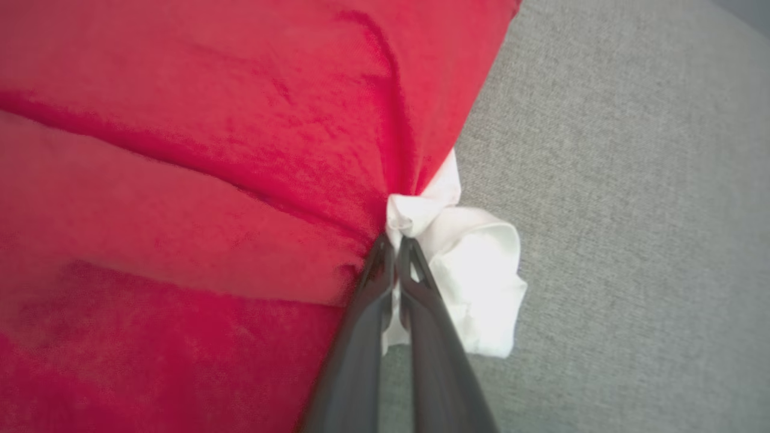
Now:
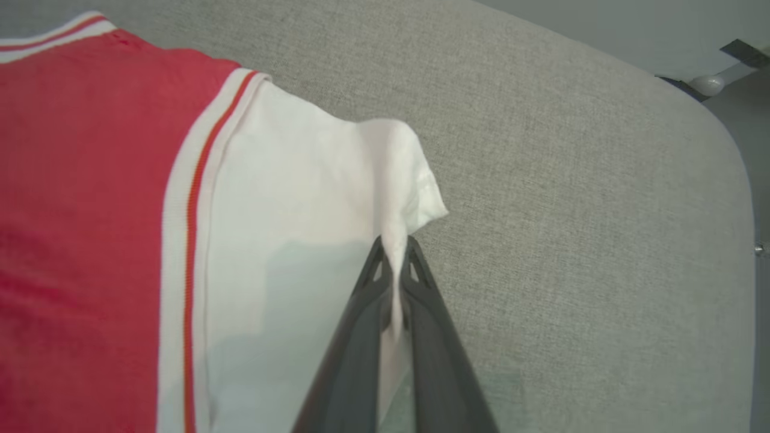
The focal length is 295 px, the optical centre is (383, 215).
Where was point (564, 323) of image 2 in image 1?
[686, 226]
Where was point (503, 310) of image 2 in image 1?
[624, 199]
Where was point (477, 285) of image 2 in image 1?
[597, 167]
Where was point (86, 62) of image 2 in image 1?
out of view
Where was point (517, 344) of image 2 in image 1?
[639, 238]
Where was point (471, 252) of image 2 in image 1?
[590, 132]
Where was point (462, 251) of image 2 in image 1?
[580, 130]
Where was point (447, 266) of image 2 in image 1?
[566, 141]
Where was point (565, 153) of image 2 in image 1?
[676, 58]
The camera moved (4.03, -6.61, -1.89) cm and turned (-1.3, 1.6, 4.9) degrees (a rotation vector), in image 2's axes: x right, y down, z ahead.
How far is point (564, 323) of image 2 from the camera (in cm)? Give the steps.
Match in image 1: (686, 226)
Lens distortion: too large to triangulate
Depth by eye ≈ 15.2 cm
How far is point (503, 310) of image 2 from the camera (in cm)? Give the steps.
Match in image 1: (624, 199)
Lens distortion: small
With the camera's turn undone = (624, 199) rotated by (1.3, -1.6, -4.9) degrees = (609, 173)
Shift in y = 173 − 310 = -137 px
Pixels from centre = 173 − 215 = -42 px
Depth = (focal length × move down − pixels from centre × move ahead) / shift = (295 × (-6.61) − (-42) × (-1.89)) / (-137) = (-1949.95 − 79.38) / (-137) = -2029.33 / (-137) = 14.8 cm
